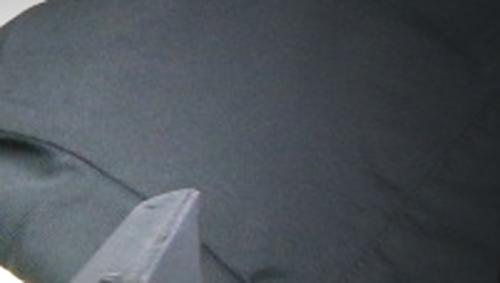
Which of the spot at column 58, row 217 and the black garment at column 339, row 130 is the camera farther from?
The black garment at column 339, row 130
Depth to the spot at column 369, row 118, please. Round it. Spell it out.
Twenty-one centimetres
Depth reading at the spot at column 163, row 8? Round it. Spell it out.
Twenty-four centimetres
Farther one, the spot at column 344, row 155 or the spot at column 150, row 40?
The spot at column 150, row 40
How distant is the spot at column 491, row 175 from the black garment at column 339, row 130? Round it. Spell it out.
Six centimetres
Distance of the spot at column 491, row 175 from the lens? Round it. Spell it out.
Nineteen centimetres
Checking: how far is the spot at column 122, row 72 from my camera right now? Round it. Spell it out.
Twenty-one centimetres
